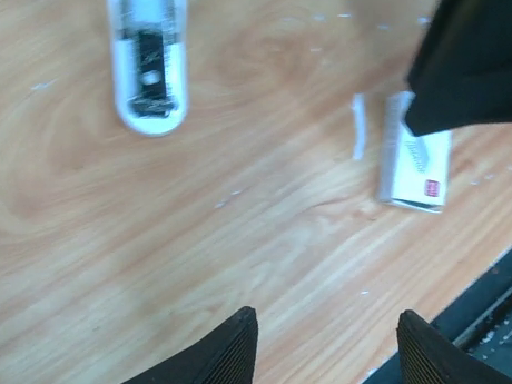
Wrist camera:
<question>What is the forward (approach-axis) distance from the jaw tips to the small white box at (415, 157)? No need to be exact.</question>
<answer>Approximately 11 centimeters</answer>
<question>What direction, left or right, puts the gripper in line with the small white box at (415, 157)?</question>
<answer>Right</answer>
